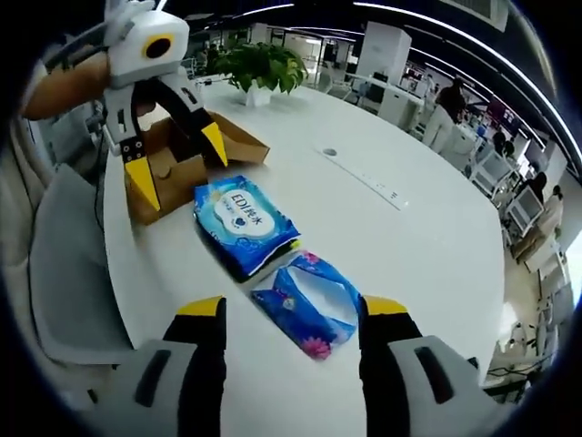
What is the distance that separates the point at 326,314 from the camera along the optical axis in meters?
0.183

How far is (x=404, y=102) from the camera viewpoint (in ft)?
7.003

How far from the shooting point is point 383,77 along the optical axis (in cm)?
351.4

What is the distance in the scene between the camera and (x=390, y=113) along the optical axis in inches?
94.66

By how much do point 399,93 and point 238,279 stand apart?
3.152m

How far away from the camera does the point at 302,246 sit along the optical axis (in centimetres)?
30.9

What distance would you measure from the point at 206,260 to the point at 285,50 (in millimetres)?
750

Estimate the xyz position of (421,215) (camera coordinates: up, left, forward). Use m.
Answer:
(-0.001, -0.317, 0.393)

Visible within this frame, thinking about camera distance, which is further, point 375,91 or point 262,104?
point 375,91

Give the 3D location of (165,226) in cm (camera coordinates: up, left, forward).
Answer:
(-2.1, 23.2, 29.8)

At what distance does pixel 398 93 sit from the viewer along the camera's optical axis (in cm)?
211.9

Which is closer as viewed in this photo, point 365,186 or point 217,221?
point 217,221

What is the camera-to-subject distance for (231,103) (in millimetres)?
735

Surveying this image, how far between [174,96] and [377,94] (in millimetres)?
5015

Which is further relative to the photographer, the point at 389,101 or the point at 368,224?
the point at 389,101

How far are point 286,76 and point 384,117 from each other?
267.2 centimetres

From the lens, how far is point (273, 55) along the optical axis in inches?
20.82

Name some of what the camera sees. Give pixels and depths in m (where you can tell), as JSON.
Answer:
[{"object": "flowered tissue pack", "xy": [309, 305], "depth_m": 0.187}, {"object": "blue wipes pack", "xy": [244, 225], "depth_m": 0.270}, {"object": "white table", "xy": [427, 246], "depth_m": 0.335}, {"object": "brown cardboard shoe box", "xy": [186, 155]}]
